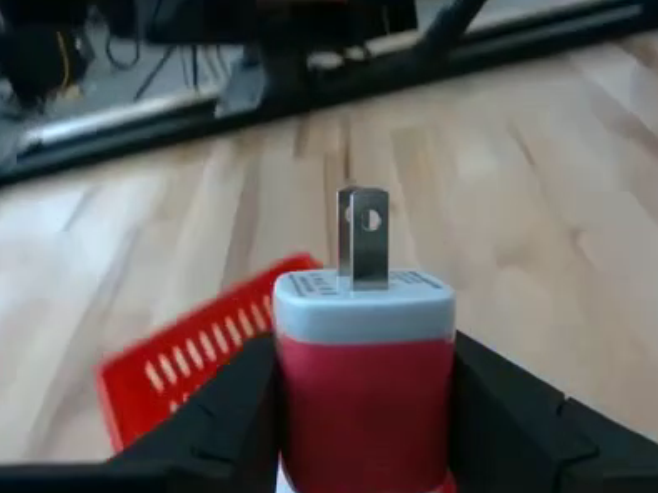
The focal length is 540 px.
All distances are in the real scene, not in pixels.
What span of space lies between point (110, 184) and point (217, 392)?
0.50 meters

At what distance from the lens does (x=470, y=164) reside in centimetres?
40.0

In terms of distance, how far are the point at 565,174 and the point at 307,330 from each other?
12.98 inches

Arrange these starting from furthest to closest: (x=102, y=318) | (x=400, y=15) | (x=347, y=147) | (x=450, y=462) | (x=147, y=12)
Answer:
(x=400, y=15), (x=347, y=147), (x=102, y=318), (x=147, y=12), (x=450, y=462)

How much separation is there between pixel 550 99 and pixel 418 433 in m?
0.43

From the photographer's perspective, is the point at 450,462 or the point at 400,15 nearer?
the point at 450,462

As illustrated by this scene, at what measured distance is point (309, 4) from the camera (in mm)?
290

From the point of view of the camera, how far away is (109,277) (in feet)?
1.30

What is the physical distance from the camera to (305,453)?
0.274ft

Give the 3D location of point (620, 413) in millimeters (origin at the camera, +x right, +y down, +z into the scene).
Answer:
(119, 68, 220)

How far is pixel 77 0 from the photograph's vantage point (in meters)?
0.27

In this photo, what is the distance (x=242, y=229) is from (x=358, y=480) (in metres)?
0.33

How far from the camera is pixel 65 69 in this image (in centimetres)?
380.6

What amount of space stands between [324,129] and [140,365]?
323 millimetres

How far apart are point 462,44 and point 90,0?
1.240 feet

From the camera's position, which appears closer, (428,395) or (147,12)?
(428,395)

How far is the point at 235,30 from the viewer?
272 millimetres

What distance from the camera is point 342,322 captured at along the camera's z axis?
0.264 ft

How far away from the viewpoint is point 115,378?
234 mm

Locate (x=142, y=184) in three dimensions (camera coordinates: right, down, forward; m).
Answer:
(-0.179, -0.060, 0.513)

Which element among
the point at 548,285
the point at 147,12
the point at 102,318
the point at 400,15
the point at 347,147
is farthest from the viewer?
the point at 400,15

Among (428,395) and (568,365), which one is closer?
(428,395)

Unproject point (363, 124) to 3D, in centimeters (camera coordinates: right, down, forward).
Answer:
(3.1, -11.2, 49.6)
